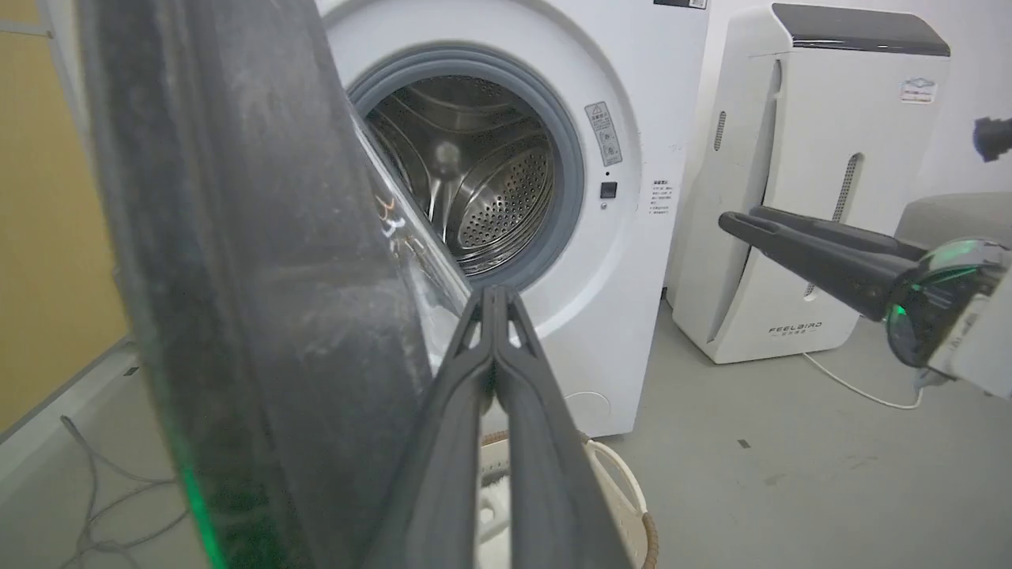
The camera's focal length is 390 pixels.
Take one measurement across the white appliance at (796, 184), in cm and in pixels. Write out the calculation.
Actual span: about 39.9 cm
Opposite edges: (704, 160), (901, 211)
Span in the image = sqrt((901 - 704)^2 + (211 - 160)^2) = 203 px
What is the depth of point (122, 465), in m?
0.674
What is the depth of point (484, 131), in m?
0.811
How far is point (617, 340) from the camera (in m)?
0.616
